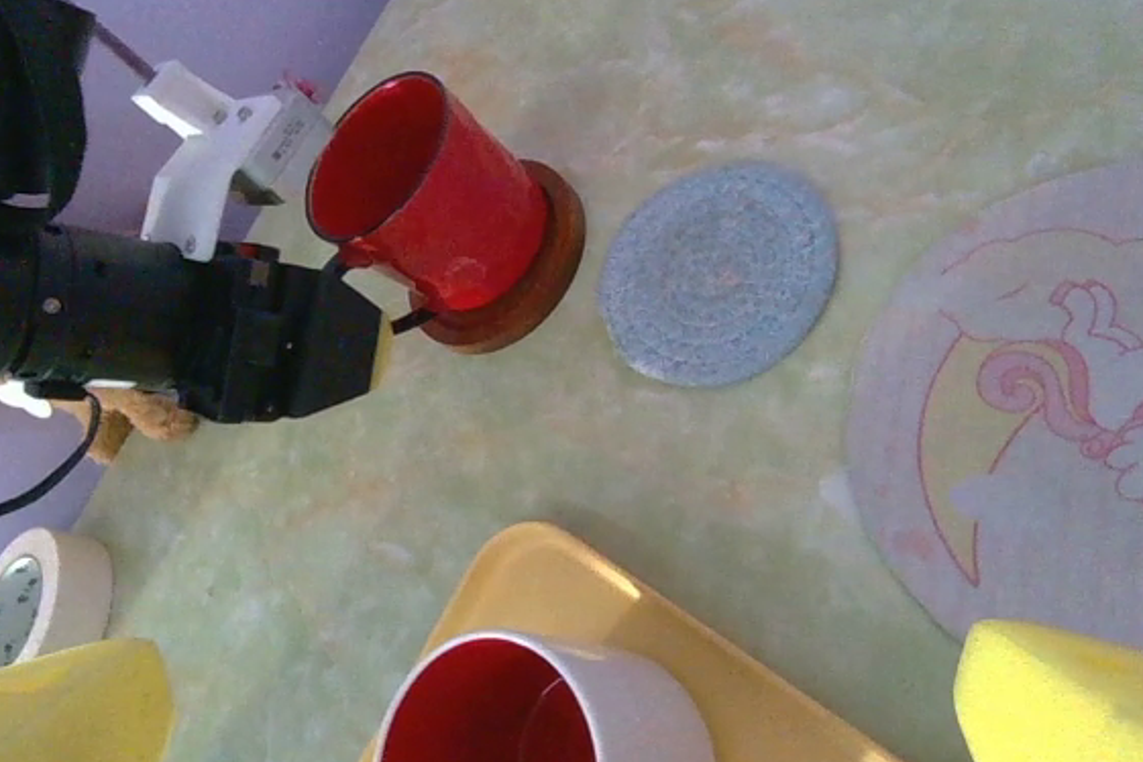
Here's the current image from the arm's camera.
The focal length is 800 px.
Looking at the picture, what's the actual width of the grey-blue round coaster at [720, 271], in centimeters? 10.6 cm
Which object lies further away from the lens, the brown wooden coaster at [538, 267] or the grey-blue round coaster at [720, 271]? the brown wooden coaster
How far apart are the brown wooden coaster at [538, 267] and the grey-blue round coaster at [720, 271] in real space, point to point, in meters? 0.093 m
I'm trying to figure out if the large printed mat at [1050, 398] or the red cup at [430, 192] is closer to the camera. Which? the large printed mat
